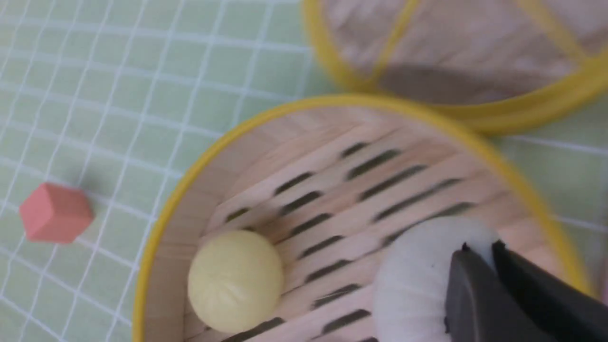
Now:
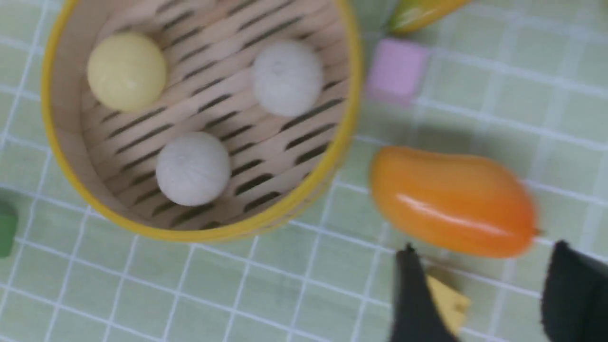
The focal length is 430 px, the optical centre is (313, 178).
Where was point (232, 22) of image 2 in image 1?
[366, 208]
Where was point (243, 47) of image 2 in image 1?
[381, 245]
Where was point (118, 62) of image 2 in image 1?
[223, 276]
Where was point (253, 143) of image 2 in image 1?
out of view
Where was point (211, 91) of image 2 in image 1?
[340, 305]
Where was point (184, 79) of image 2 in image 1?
[306, 282]
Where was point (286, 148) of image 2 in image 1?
out of view
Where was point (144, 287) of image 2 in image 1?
out of view
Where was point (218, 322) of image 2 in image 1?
out of view
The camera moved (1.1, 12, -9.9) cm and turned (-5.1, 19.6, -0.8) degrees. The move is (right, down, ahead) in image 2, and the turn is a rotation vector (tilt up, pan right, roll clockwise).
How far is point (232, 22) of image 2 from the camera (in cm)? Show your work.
Same point in image 1: (366, 208)
Lens distortion: small
With the camera's turn undone = (366, 208) rotated by (5.1, -19.6, 0.8) degrees = (217, 169)
Shift in y = 169 - 22 = 147 px
Pixels from centre = 169 - 178 = -9 px
Depth = (focal length * move down - pixels from centre * move ahead) / shift = (430 * 12 - (-9) * (-9.9)) / 147 = (5160 - 89.1) / 147 = 5070.9 / 147 = 34.5 cm
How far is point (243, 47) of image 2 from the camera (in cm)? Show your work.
Same point in image 1: (381, 245)
Lens distortion: small
With the camera's turn undone = (381, 245) rotated by (5.1, -19.6, 0.8) degrees = (232, 206)
Shift in y = 206 - 47 = 159 px
Pixels from centre = 206 - 178 = 28 px
Depth = (focal length * move down - pixels from centre * move ahead) / shift = (430 * 12 - 28 * (-9.9)) / 159 = (5160 - (-277.2)) / 159 = 5437.2 / 159 = 34.2 cm
